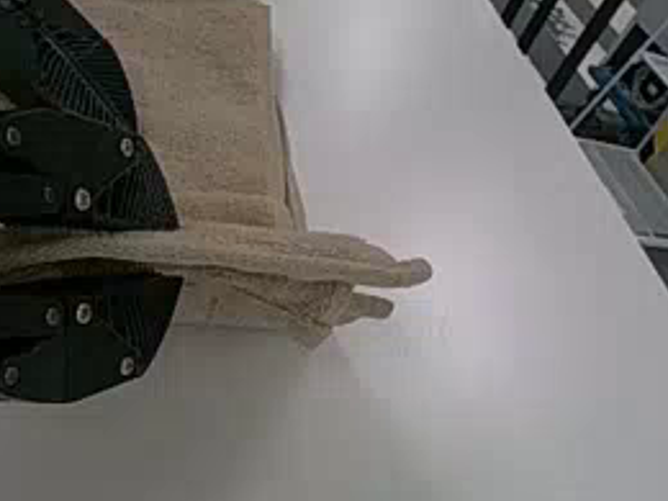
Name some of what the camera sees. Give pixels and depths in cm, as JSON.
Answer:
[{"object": "towel", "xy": [201, 101], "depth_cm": 36.0}]

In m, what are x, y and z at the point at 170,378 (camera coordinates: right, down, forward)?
(-0.074, 0.059, 0.260)

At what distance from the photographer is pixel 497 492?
10.56 inches

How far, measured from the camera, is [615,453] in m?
0.302

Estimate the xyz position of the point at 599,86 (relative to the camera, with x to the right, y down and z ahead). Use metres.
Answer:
(1.248, -0.773, 2.535)

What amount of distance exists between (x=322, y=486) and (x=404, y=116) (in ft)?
1.029

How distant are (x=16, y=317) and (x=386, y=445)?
0.599ft

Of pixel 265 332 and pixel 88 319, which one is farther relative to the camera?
pixel 265 332

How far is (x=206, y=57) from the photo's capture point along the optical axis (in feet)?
1.273

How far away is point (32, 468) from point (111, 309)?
0.098 m

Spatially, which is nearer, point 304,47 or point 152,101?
point 152,101

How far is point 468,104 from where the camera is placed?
0.509 metres

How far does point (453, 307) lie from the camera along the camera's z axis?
340 millimetres

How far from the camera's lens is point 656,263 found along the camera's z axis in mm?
1924

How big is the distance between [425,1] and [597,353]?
18.07 inches

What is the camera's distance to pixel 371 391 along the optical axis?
286 mm

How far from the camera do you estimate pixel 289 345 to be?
0.289 m

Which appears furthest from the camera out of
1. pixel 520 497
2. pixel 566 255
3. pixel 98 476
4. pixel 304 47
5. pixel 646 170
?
pixel 646 170
